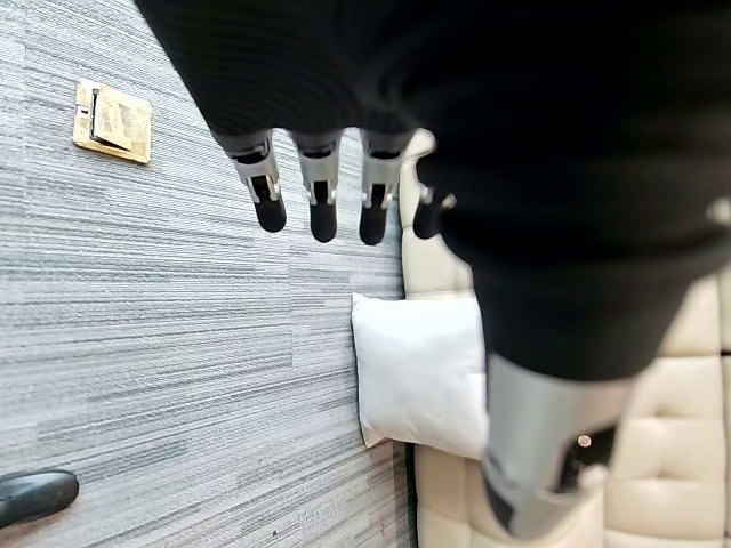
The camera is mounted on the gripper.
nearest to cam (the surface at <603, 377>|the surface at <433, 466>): the surface at <603, 377>
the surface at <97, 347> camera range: 57.4 centimeters
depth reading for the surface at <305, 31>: 6.7 centimeters
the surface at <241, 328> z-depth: 75.3 centimeters
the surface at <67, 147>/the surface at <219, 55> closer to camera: the surface at <219, 55>
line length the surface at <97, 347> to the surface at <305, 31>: 66.7 centimeters
